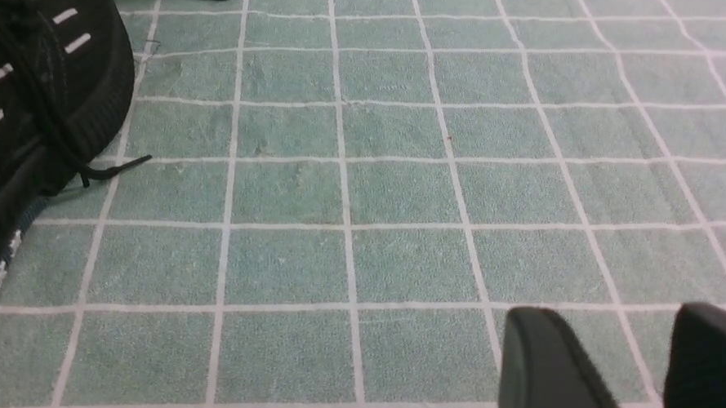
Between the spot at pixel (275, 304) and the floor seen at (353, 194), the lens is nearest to the spot at pixel (275, 304).
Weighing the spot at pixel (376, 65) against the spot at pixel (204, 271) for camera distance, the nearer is the spot at pixel (204, 271).
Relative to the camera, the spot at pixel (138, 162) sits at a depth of 13.1 inches.
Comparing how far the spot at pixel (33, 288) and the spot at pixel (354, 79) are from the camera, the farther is the spot at pixel (354, 79).
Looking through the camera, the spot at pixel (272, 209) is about 12.4 inches away.
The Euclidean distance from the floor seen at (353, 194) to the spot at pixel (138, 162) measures 3.9 inches.
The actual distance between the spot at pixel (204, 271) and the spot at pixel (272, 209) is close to 1.7 inches.
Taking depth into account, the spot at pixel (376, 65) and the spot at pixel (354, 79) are 0.7 inches apart.
